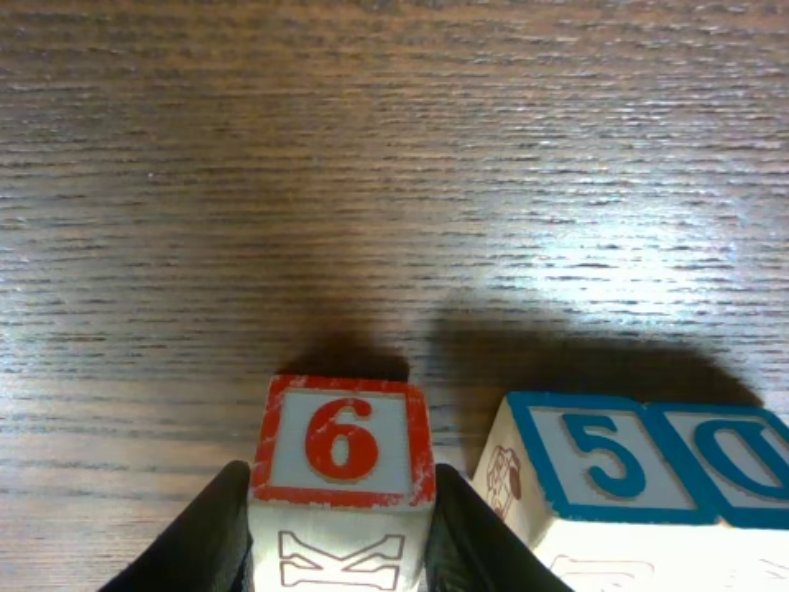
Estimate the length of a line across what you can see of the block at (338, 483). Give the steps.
Physical span ≈ 2.7 cm
Edge pixels: (252, 483), (434, 483)
Apparent span = 434 − 252 = 182 px
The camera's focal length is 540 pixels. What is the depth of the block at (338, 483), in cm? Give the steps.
Depth = focal length × physical span ÷ apparent span = 540 × 2.7 ÷ 182 = 8.0 cm
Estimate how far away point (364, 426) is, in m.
0.089
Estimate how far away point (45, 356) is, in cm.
10.1
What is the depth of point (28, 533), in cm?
13.1
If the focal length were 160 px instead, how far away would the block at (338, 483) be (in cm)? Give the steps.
Depth = focal length × physical span ÷ apparent span = 160 × 2.7 ÷ 182 = 2.4 cm
